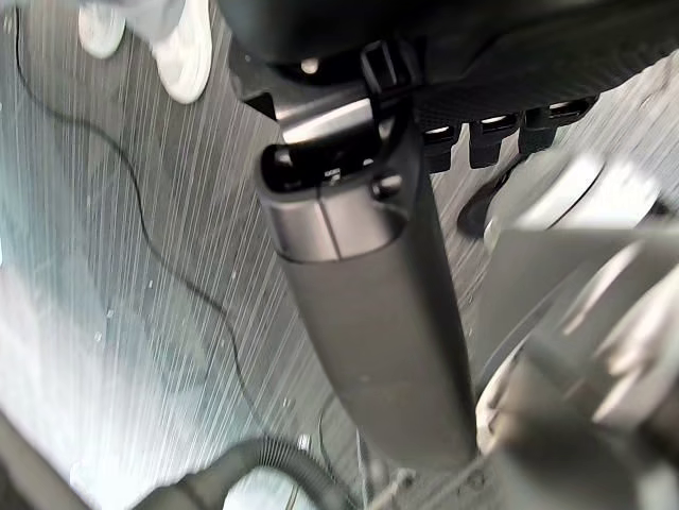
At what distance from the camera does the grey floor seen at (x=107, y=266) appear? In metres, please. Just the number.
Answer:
0.921
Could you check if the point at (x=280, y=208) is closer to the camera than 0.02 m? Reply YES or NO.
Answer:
NO
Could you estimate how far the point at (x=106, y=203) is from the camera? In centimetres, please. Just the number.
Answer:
86.3
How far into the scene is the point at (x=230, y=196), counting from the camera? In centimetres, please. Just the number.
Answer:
75.6
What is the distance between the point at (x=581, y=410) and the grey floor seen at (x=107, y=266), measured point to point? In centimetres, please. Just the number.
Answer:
111.1
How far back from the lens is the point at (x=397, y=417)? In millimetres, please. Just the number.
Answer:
73
